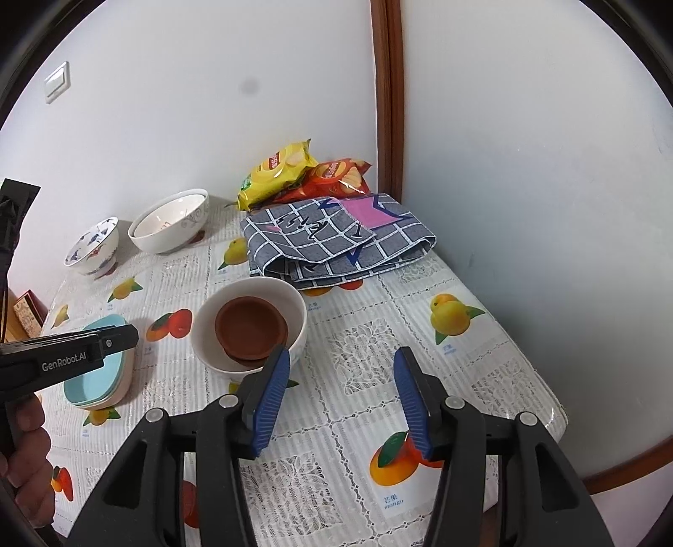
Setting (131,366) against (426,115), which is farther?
(426,115)

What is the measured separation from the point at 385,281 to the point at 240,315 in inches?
7.62

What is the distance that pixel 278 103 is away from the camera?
0.466 meters

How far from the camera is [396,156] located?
0.595 metres

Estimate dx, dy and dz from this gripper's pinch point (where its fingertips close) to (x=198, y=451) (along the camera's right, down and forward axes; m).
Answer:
(-0.039, 0.008, -0.078)

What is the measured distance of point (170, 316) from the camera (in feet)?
1.050

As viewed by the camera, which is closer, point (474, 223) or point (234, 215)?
point (474, 223)

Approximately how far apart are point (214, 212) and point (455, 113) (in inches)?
22.05

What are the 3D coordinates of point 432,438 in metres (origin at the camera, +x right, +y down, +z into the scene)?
(0.027, 0.045, 0.065)

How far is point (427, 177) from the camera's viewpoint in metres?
0.533

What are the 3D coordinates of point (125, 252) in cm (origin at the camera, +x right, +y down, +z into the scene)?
(-52.8, -8.3, 46.4)

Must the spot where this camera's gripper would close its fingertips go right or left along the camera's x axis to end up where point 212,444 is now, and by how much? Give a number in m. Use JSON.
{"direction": "left", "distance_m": 0.037}

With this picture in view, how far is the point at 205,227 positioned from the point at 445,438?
1.857ft

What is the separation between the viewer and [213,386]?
0.810 feet

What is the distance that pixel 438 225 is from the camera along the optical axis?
55.7 cm

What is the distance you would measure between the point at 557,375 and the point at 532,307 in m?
0.131

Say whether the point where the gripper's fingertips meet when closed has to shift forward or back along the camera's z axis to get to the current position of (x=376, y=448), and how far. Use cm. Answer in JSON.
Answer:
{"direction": "forward", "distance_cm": 7.2}

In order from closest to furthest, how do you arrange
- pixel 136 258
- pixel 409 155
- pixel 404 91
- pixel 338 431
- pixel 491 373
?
pixel 338 431, pixel 491 373, pixel 136 258, pixel 404 91, pixel 409 155

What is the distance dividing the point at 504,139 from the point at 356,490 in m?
0.491

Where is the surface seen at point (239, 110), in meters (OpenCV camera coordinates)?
(-0.228, -0.392, 0.446)

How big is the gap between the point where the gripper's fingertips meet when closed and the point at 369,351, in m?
0.152

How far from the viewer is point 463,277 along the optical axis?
52.4cm

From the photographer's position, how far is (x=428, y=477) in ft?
0.575

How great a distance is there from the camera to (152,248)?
0.396 m

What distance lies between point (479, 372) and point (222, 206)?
61.0 centimetres

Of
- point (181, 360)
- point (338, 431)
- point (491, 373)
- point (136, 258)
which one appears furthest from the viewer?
point (136, 258)
